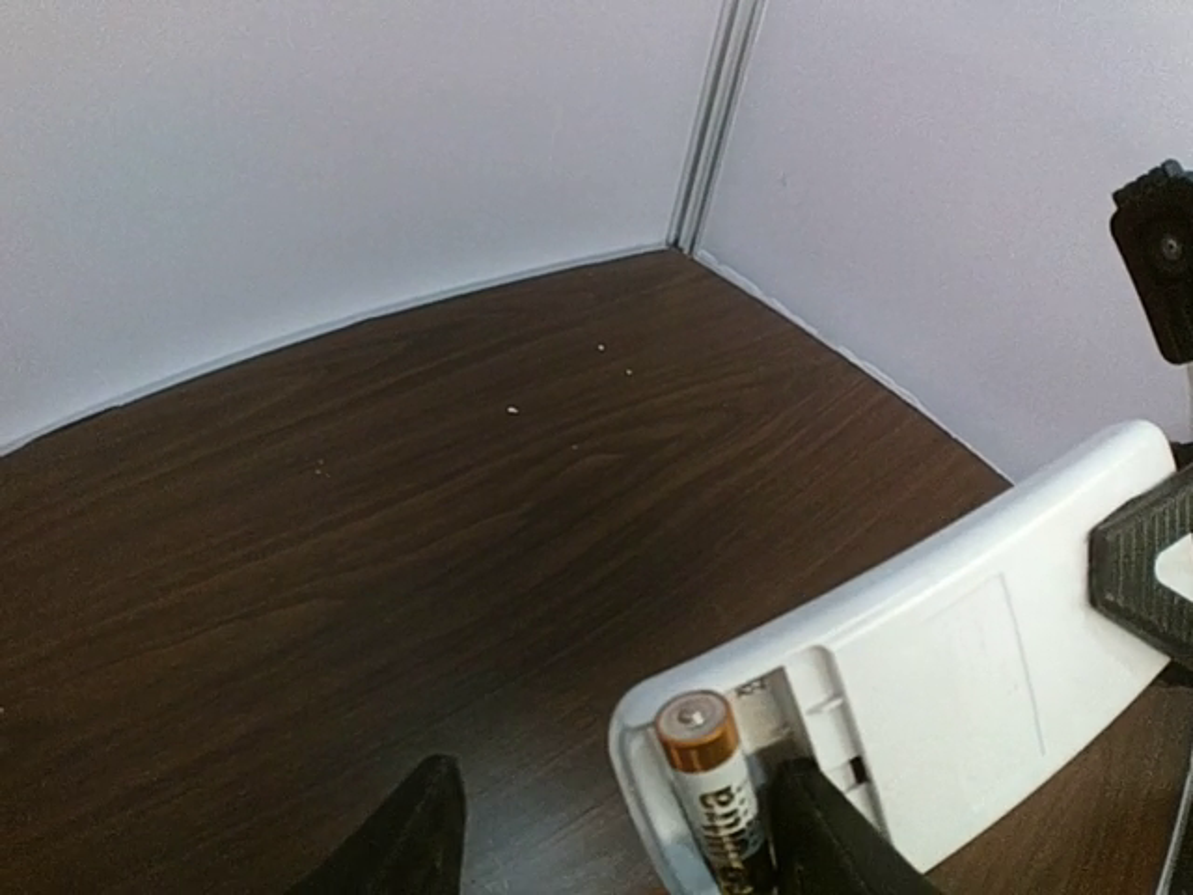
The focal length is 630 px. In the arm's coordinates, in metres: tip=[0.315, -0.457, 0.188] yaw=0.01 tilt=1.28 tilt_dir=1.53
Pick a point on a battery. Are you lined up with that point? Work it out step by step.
Battery: at (694, 726)
Spot straight below the gripper: (619, 790)
Offset right in the image ≈ 0.004 m
Offset up in the image ≈ -0.001 m
Image right, in the arm's axes = (cos(yaw), sin(yaw)) = (cos(0.01), sin(0.01)) = (1.000, 0.010)
Image up, in the arm's axes = (-sin(yaw), cos(yaw)) = (-0.010, 1.000)
Move = offset right × image right + offset up × image up = 0.004 × (1.000, 0.010) + (-0.001) × (-0.010, 1.000) = (0.004, -0.001) m
New position = tip + move = (0.315, -0.457) + (0.004, -0.001) = (0.319, -0.458) m
Length of the move = √(0.004² + (-0.001)²) = 0.004 m
Lined up (within 0.02 m)? 0.004 < 0.02, so yes
